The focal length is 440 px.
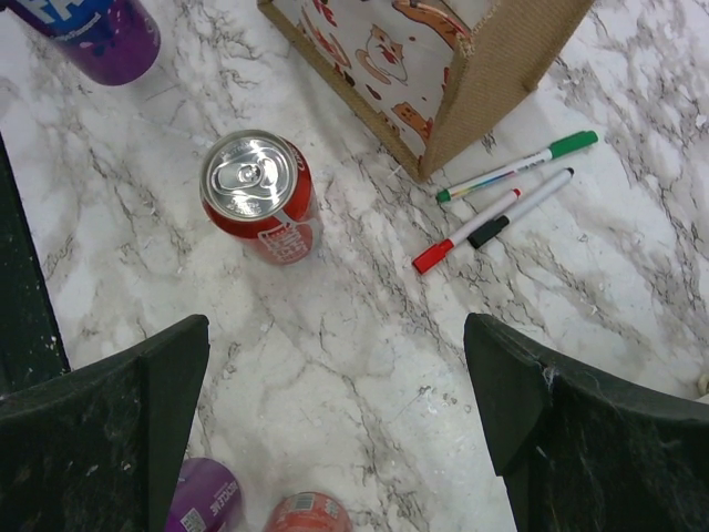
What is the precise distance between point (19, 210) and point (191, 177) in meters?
0.143

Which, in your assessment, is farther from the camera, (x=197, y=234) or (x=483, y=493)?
(x=197, y=234)

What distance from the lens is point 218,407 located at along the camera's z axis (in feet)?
1.083

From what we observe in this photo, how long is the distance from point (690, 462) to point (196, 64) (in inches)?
16.52

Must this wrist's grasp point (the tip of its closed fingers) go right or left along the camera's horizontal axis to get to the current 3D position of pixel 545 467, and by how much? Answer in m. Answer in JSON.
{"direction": "right", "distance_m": 0.046}

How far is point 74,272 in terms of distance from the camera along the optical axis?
1.136ft

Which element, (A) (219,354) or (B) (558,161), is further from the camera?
(B) (558,161)

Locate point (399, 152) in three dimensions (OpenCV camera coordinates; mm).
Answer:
(35, -95, 357)

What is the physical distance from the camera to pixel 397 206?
1.166 feet

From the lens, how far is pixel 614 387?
0.271ft

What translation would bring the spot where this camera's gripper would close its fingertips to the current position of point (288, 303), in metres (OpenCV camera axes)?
(-0.047, 0.009, 0.194)

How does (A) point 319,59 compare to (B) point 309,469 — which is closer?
(B) point 309,469

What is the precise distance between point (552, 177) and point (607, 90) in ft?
0.327

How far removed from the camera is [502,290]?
345 mm

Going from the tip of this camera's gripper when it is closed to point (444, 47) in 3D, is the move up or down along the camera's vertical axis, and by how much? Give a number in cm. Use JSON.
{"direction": "up", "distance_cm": 13.3}

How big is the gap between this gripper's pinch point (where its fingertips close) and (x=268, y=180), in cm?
12.0

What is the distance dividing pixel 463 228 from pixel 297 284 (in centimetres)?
13.8

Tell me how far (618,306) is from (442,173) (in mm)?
176

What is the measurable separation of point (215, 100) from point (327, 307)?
0.660ft

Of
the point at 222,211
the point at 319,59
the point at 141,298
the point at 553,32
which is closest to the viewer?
the point at 222,211

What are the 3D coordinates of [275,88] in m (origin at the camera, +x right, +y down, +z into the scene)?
(-0.070, -0.154, 0.372)

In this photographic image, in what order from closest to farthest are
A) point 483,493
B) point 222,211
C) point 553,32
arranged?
point 222,211 → point 553,32 → point 483,493

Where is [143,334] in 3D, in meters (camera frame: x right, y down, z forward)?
(-0.166, 0.052, 0.339)

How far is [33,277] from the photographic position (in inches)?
13.63

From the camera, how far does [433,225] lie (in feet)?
1.158

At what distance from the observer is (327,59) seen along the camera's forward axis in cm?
36.6

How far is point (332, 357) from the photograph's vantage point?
0.336 m
